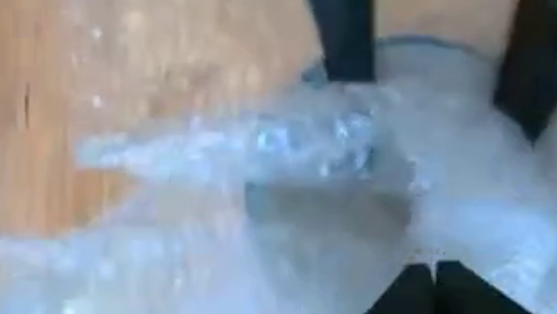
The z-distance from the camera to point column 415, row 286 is 0.088 m.
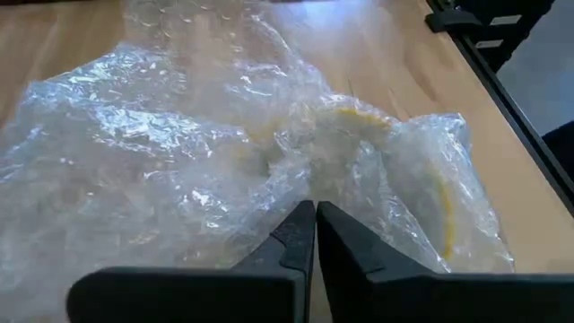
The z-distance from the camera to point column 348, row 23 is 0.318 m.
